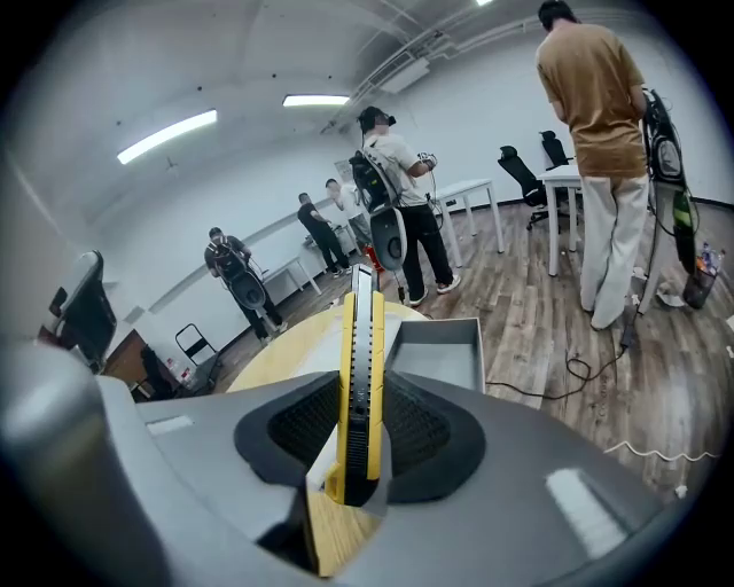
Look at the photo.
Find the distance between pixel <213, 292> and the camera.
Roughly 234 centimetres.
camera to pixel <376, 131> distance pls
Roughly 92 centimetres.
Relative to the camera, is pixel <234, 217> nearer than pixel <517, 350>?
Nope.
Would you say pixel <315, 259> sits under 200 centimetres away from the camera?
Nope.
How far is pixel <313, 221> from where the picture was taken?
Roughly 253 centimetres.
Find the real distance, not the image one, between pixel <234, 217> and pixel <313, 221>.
Roughly 138 centimetres.
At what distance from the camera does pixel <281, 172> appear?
Roughly 267 centimetres.
